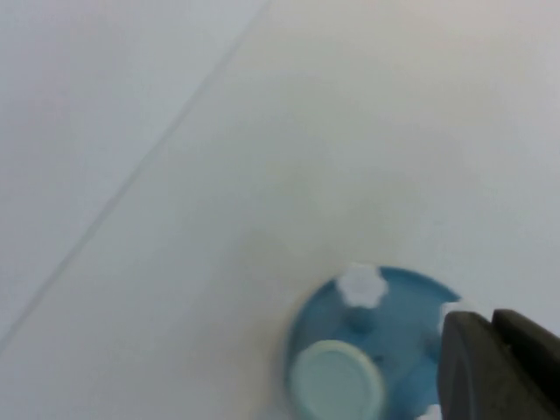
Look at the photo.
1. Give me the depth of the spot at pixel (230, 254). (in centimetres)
approximately 53.7 centimetres
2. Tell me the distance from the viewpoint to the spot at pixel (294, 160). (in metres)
approximately 0.569 metres
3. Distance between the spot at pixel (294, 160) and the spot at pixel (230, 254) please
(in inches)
approximately 4.9 inches
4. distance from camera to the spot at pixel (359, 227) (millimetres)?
approximately 533 millimetres
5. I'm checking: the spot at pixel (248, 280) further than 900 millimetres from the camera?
no
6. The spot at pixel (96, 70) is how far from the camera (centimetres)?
approximately 46.7 centimetres
